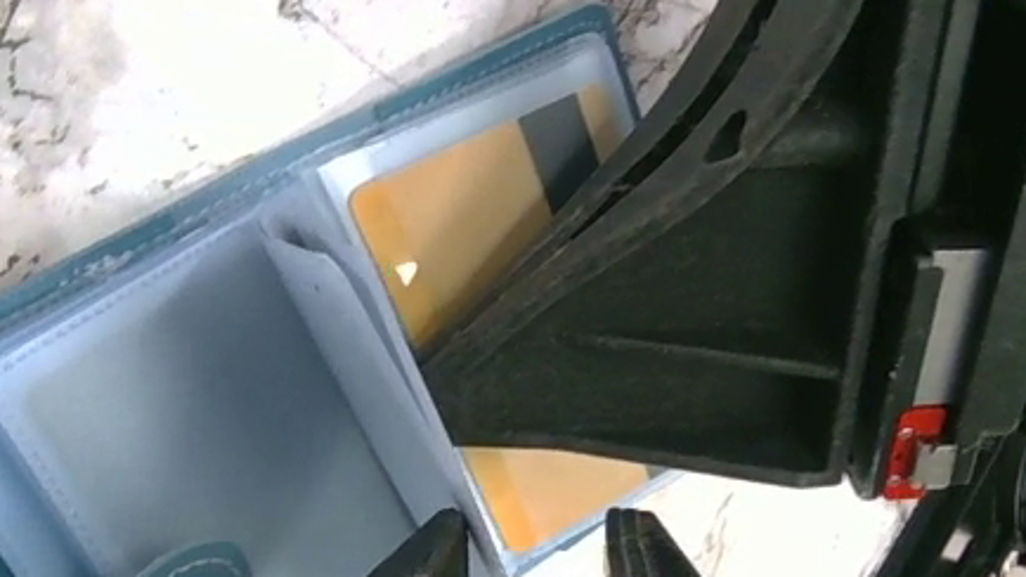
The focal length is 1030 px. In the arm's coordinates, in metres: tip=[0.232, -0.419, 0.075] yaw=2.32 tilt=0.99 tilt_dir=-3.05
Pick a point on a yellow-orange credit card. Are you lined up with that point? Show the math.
Yellow-orange credit card: pixel (447, 214)
Where the gripper would land, going straight down: (333, 468)
Gap right in the image ≈ 0.022 m
Gap up in the image ≈ 0.047 m
Image right, in the arm's axes = (cos(yaw), sin(yaw)) = (cos(2.32), sin(2.32)) = (-0.681, 0.732)
Image up, in the arm's axes = (-sin(yaw), cos(yaw)) = (-0.732, -0.681)
Move = gap right × image right + gap up × image up = 0.022 × (-0.681, 0.732) + 0.047 × (-0.732, -0.681) = (-0.049, -0.016) m
New position = tip + move = (0.232, -0.419) + (-0.049, -0.016) = (0.183, -0.435) m
Length of the move = √((-0.049)² + (-0.016)²) = 0.052 m
Lined up (within 0.02 m)? 0.052 ≥ 0.02, so no
